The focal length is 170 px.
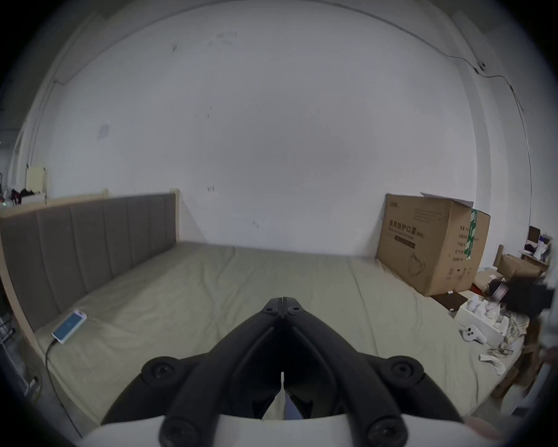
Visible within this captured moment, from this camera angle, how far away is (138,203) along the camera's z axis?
27.59 inches

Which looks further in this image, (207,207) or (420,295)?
(207,207)

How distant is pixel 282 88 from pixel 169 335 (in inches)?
57.18

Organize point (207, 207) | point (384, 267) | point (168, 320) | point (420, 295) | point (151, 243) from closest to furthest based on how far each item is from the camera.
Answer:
point (168, 320), point (420, 295), point (151, 243), point (384, 267), point (207, 207)

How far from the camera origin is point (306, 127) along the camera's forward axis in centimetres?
105.5

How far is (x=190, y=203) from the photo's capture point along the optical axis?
1147mm

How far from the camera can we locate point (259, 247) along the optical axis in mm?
1199

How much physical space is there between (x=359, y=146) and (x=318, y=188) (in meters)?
0.437

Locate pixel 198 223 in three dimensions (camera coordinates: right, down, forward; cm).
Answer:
(-57.5, -0.1, 117.1)

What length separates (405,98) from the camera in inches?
38.07

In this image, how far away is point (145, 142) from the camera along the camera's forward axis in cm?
105.3

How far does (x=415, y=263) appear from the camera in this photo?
2.501 ft

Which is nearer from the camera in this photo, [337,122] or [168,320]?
[168,320]

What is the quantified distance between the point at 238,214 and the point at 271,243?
29.9cm

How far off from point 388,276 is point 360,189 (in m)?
0.614

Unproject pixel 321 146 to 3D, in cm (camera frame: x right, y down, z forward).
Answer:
(28.2, -51.7, 107.8)

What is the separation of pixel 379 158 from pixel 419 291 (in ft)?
3.031

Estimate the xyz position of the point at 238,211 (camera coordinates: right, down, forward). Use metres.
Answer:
(-0.274, -0.082, 1.157)

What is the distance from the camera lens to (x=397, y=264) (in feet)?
3.054

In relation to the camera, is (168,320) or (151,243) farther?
(151,243)

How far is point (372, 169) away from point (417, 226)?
1.705 ft

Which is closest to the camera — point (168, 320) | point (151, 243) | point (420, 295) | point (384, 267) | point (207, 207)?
point (168, 320)

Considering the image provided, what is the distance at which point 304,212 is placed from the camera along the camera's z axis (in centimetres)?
115.8
